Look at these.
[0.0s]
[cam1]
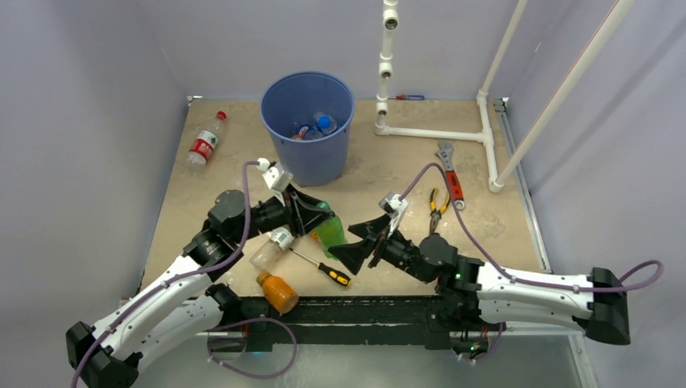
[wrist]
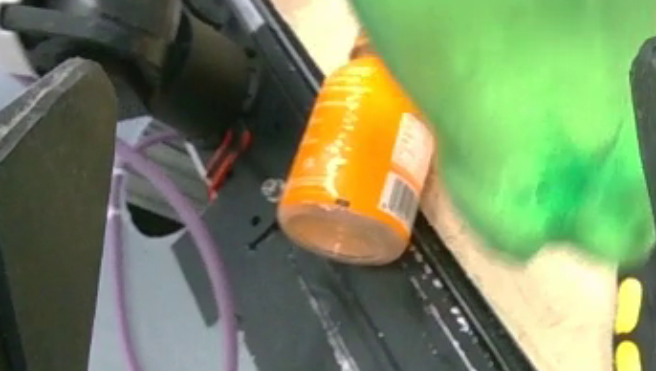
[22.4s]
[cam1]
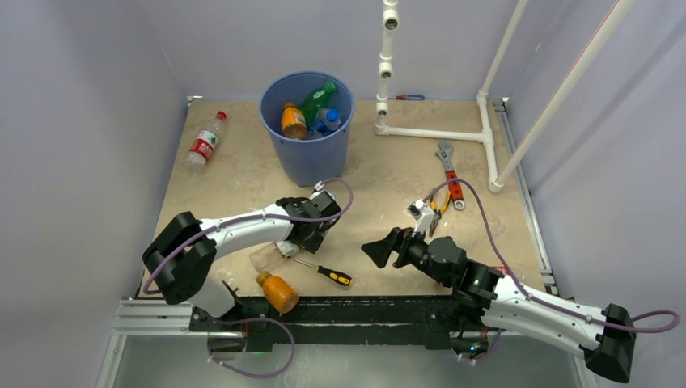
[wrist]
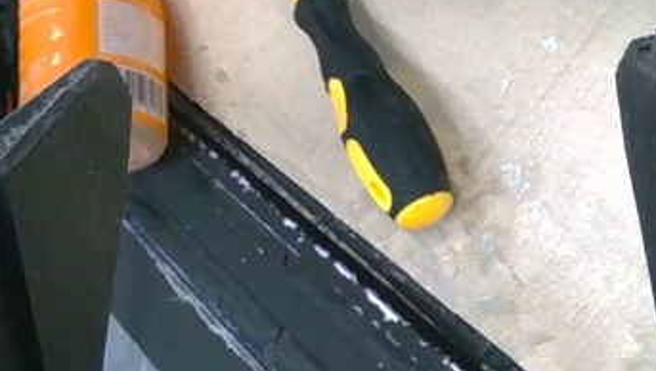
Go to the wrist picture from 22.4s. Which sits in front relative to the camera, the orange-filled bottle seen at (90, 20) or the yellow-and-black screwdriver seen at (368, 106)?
The yellow-and-black screwdriver.
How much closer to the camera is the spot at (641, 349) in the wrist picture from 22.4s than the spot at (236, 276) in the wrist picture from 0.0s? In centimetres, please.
25.3cm.
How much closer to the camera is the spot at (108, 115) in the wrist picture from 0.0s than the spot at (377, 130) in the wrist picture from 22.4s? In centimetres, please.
13.3cm.
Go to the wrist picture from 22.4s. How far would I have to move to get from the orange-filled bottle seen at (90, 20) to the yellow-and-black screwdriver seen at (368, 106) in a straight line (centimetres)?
Around 14.9cm.
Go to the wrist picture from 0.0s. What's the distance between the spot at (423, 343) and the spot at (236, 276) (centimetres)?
Around 13.7cm.
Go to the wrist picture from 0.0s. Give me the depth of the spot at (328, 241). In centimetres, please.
Around 41.3cm.
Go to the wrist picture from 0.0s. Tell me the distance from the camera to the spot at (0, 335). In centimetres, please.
Around 10.2cm.
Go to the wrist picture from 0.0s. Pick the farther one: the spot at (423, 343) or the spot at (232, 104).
The spot at (232, 104).
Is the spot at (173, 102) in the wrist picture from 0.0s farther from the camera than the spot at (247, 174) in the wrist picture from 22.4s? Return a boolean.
True
